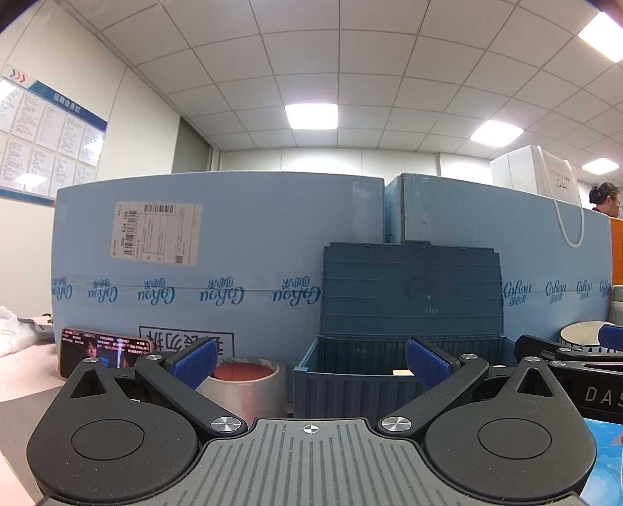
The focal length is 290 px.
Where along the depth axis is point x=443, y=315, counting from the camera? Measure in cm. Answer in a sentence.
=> The camera is separated from point x=443, y=315 by 27 centimeters.
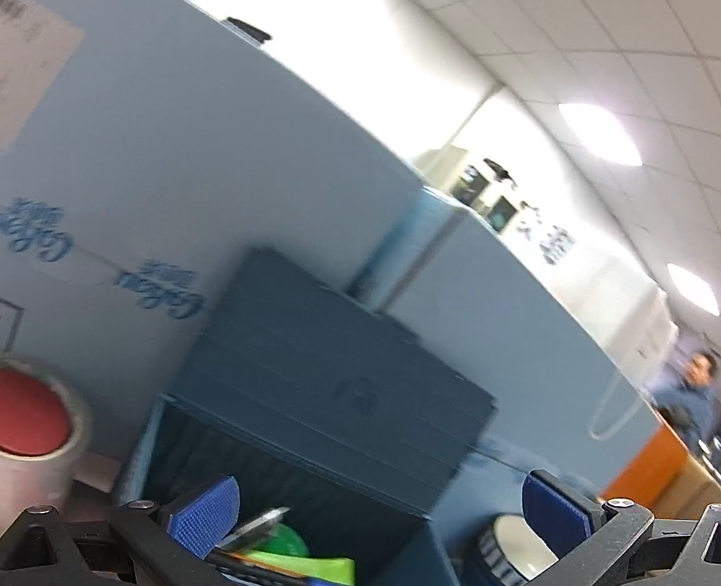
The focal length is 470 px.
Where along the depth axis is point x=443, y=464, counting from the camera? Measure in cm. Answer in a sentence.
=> The camera is separated from point x=443, y=464 by 31 centimeters.
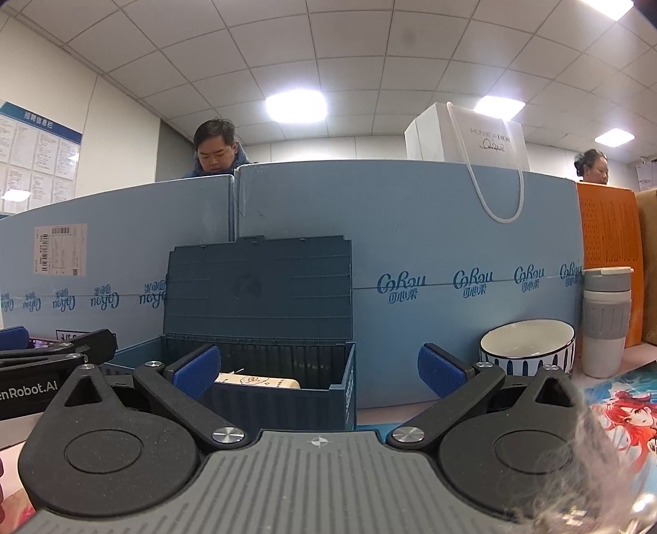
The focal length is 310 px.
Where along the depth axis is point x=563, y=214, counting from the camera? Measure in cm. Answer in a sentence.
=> The camera is separated from point x=563, y=214 by 31 centimeters.
